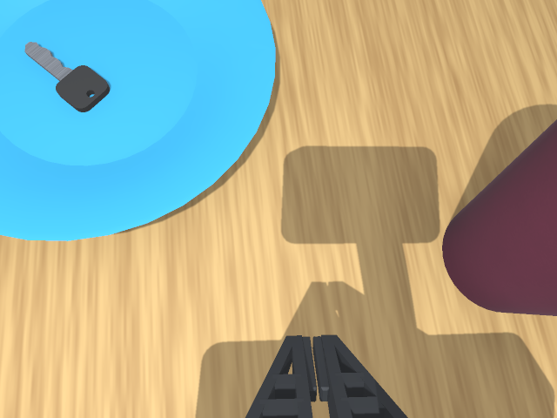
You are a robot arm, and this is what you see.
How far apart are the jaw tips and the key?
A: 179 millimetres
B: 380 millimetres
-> A
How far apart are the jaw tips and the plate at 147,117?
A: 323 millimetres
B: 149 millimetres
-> B
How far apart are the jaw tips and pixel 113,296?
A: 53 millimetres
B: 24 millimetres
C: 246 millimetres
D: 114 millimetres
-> D
